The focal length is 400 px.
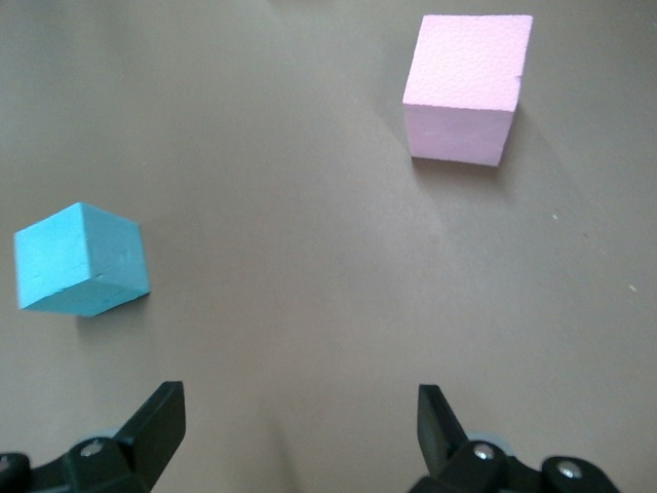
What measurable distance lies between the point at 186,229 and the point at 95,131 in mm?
156

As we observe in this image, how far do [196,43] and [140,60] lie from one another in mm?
64

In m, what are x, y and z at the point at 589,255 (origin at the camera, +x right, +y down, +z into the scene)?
(0.155, 0.004, 0.236)

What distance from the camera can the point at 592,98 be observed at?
25.9 centimetres

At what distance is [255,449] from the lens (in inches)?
10.31

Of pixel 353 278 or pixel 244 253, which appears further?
pixel 244 253

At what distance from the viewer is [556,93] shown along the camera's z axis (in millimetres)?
266

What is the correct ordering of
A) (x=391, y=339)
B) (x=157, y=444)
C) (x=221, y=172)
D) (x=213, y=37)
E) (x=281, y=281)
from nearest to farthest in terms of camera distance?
(x=157, y=444) < (x=391, y=339) < (x=281, y=281) < (x=221, y=172) < (x=213, y=37)

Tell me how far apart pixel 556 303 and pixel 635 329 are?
41mm

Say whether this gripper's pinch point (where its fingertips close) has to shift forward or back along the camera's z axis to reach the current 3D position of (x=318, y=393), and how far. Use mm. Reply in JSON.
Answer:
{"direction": "forward", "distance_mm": 96}

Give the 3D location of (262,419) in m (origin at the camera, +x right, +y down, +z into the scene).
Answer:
(-0.046, 0.115, 0.265)

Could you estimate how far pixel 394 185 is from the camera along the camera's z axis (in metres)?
0.281

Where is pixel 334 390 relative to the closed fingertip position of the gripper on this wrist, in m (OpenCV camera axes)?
(0.013, 0.033, 0.094)

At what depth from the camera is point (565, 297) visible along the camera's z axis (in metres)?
0.234

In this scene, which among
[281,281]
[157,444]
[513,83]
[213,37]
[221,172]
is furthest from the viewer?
[213,37]

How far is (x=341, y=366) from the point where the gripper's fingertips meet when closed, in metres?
0.099

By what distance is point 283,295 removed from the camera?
284 mm

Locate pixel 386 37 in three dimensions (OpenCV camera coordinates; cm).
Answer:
(4.4, -16.8, 31.4)

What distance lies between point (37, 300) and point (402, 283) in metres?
0.249

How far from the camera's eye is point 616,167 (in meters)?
0.244

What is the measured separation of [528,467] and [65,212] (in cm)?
31.1

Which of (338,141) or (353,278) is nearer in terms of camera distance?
(353,278)

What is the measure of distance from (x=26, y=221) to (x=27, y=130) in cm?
10.4

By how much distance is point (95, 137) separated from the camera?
0.377 m

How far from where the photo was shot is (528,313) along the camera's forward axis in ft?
0.779

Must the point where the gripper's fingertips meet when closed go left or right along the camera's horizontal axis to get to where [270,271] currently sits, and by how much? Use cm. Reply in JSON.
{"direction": "left", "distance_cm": 3.4}

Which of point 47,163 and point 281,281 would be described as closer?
point 281,281
